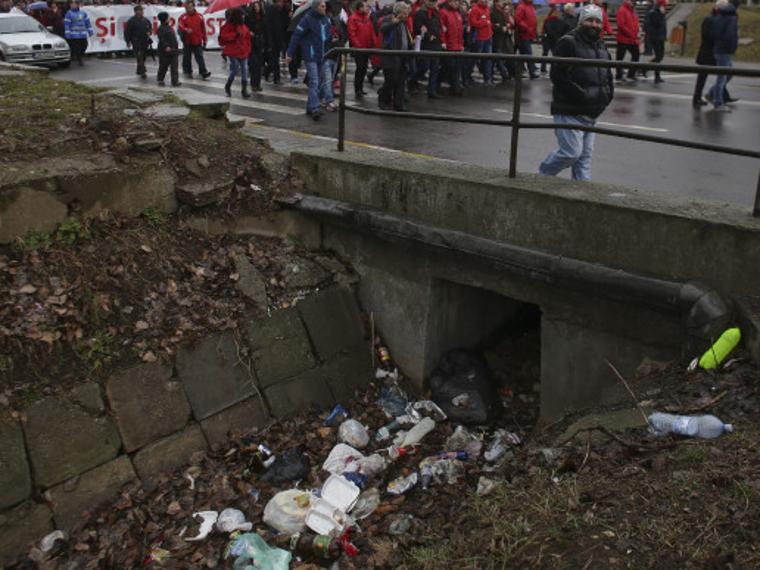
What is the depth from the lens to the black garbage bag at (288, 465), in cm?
523.8
